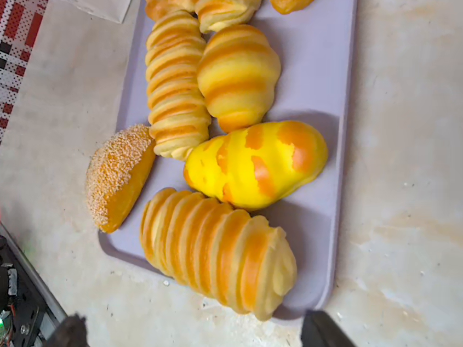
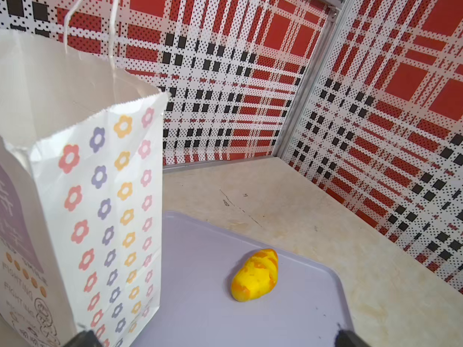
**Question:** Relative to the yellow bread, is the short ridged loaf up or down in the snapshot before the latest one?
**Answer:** Down.

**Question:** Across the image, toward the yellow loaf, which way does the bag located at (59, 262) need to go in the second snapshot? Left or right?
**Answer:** Right.

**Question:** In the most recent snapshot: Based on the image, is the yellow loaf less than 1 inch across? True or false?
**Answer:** False.

